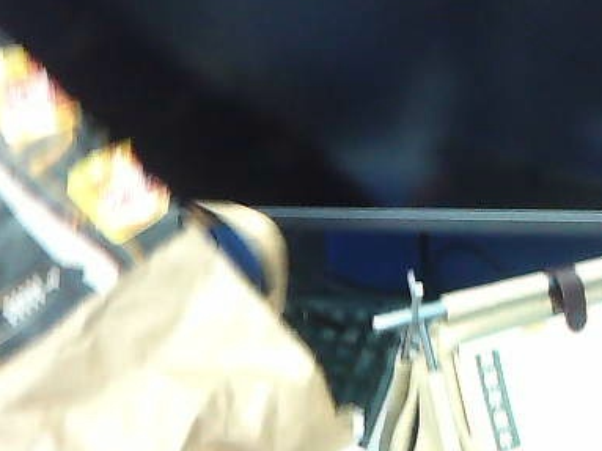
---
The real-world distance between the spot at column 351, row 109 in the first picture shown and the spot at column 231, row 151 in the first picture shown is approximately 4.1 inches.
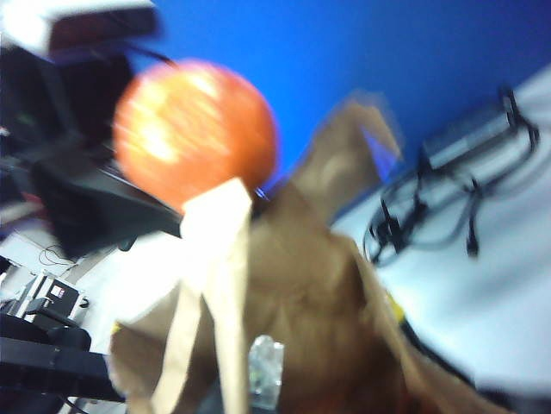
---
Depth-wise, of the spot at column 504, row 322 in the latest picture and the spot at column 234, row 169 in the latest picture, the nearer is the spot at column 234, row 169 in the latest picture.
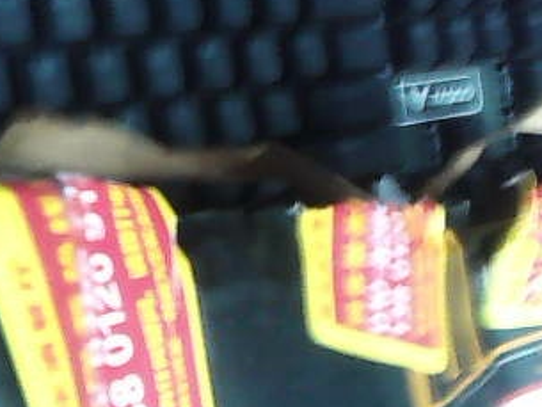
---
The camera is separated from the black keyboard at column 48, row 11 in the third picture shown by 9.5 inches.
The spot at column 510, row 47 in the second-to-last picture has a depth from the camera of 20.2 inches.
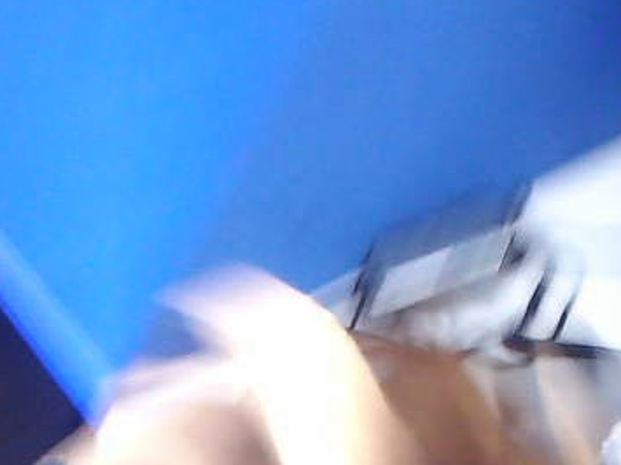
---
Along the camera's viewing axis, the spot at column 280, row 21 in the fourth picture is 20.1 inches out.
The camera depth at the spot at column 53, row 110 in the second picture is 8.9 inches.
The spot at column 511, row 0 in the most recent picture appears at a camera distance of 21.7 inches.
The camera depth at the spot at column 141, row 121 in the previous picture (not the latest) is 10.0 inches.
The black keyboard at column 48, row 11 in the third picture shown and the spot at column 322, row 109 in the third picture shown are 4.1 inches apart.
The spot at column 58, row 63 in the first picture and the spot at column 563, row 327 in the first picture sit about 16.8 inches from each other.
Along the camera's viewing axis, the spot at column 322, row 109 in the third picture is 11.6 inches out.
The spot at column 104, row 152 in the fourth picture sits 21.0 inches from the camera.
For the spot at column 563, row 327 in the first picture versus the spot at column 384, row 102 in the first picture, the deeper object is the spot at column 384, row 102 in the first picture.
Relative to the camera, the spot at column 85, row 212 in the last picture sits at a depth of 21.8 inches.
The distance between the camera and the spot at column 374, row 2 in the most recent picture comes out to 20.5 inches.
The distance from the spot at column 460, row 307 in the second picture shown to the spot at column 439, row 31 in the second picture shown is 13.0 inches.
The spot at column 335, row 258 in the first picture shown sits 27.0 inches from the camera.
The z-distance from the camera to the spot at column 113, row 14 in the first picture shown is 22.1 inches.
